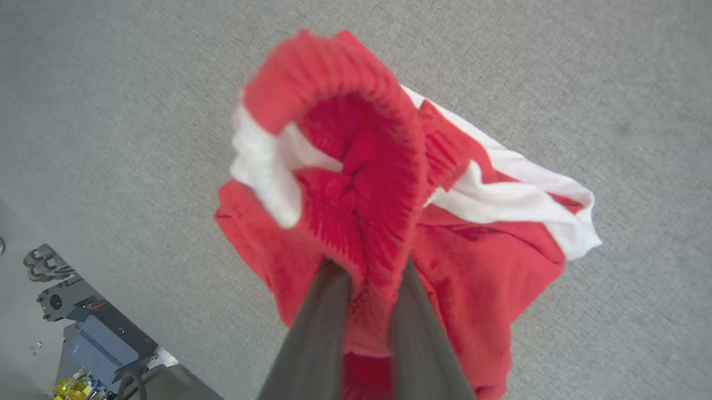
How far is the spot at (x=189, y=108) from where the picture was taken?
16.3 centimeters.
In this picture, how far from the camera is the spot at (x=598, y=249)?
14.6 centimeters.
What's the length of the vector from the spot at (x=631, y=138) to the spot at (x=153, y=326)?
31.9 centimeters.
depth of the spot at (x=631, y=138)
14.5 centimeters.
